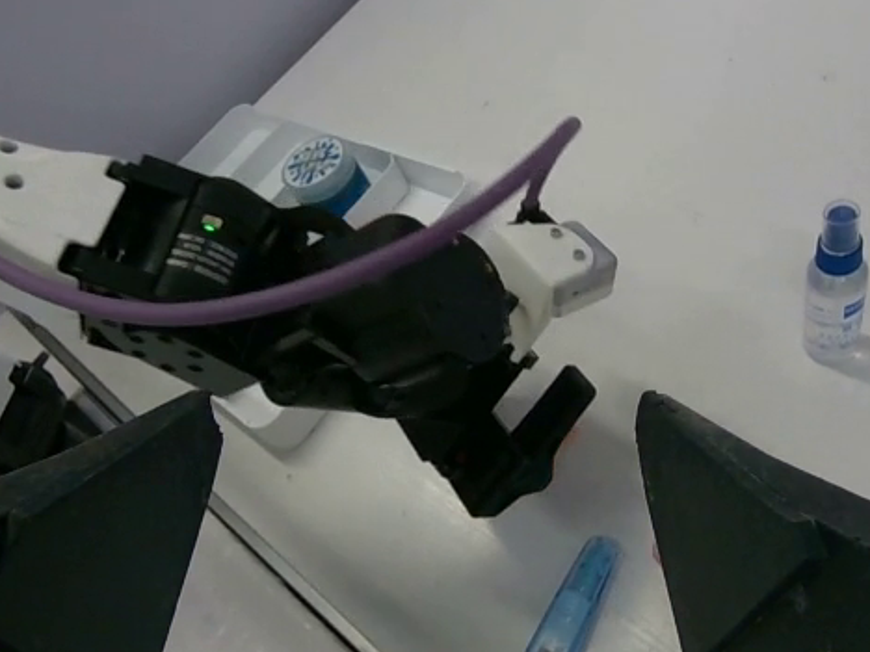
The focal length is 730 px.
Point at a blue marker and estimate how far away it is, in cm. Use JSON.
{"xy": [575, 608], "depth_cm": 41.5}
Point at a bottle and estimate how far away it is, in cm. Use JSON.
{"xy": [841, 285], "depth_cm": 39.1}
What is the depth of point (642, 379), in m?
0.49
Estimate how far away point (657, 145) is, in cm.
60.6
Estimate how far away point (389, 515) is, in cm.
50.2
